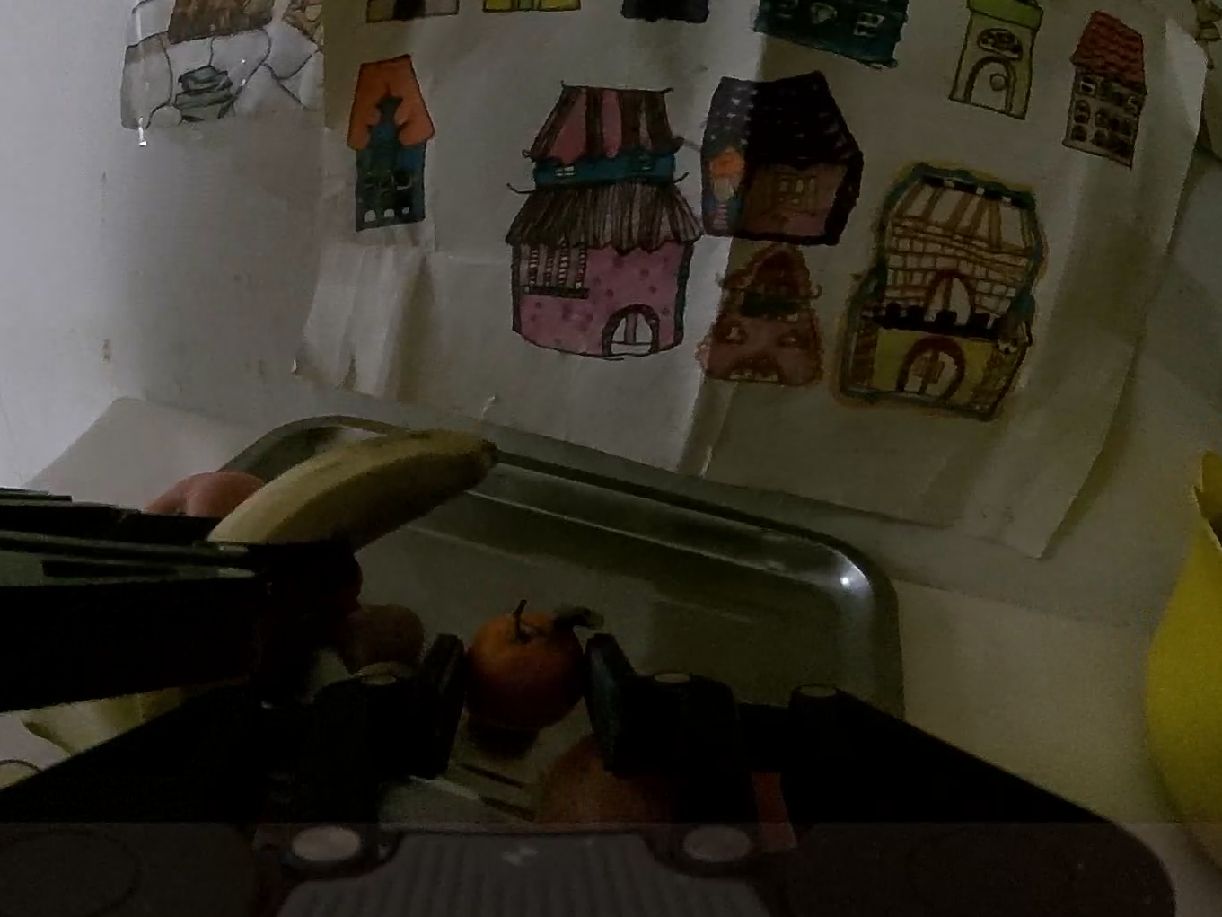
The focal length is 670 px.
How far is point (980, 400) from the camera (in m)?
0.23
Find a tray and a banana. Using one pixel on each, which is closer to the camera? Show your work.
Tray: pixel (758, 606), depth: about 26.4 cm
Banana: pixel (354, 493), depth: about 18.6 cm
Comparison: 18.6 < 26.4
Answer: banana
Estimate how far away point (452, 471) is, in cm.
19.7
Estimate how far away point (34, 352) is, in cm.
42.8
